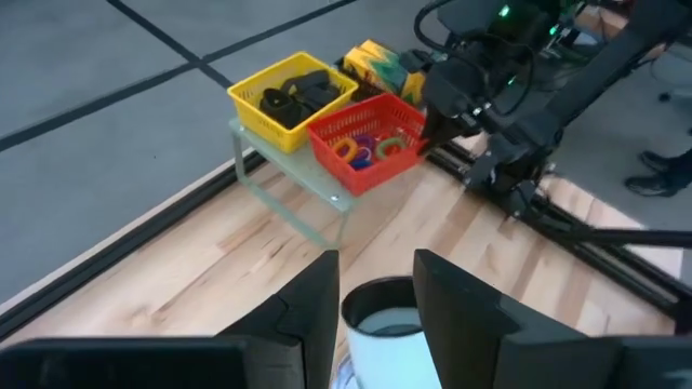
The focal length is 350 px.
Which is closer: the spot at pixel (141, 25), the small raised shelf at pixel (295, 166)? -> The small raised shelf at pixel (295, 166) is nearer the lens.
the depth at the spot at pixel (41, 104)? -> Roughly 68.7 in.
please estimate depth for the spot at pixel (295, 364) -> Maybe 1.9 in.
